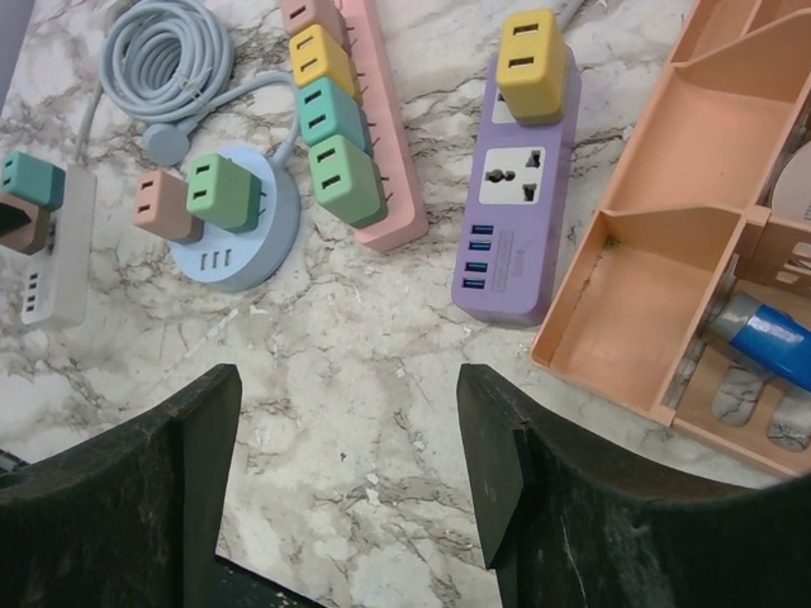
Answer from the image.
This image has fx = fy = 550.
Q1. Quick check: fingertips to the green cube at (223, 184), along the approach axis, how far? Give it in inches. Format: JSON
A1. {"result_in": 8.4}

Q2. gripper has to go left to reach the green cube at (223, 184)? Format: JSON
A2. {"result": true}

